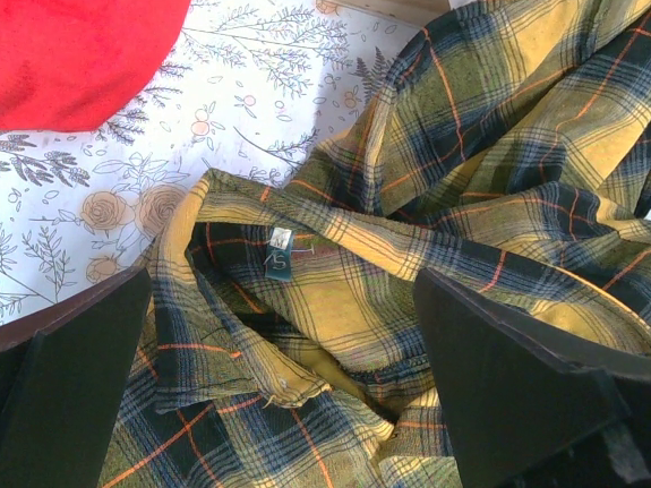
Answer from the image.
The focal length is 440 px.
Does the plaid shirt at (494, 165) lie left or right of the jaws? right
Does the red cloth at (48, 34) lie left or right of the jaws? left
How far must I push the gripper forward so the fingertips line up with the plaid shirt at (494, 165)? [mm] 147 millimeters
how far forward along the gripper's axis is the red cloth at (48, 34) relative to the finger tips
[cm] 18.2 centimeters
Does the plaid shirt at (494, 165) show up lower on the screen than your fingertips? no
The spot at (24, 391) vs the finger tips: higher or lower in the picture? lower
